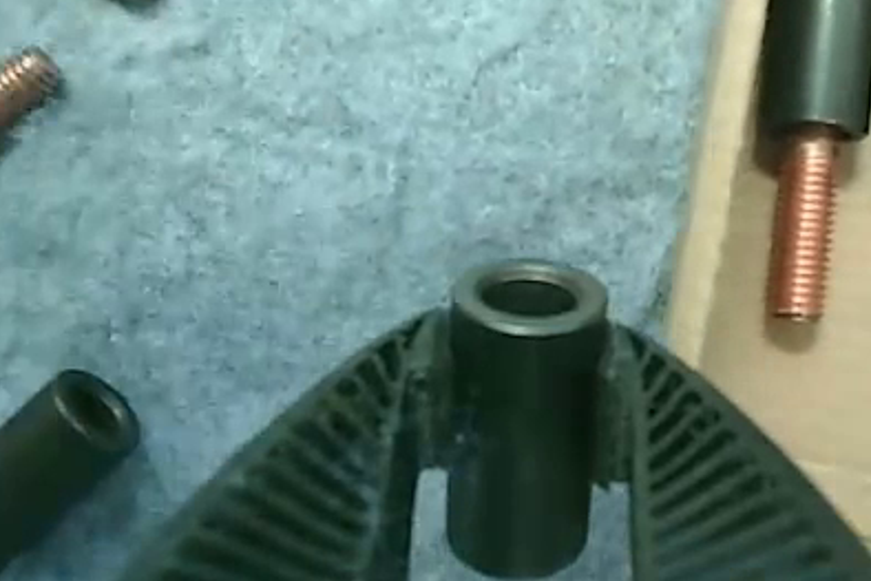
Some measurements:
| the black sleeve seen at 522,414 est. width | 1.8 cm |
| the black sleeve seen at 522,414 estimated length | 3.8 cm |
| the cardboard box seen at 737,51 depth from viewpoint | 12.6 cm |
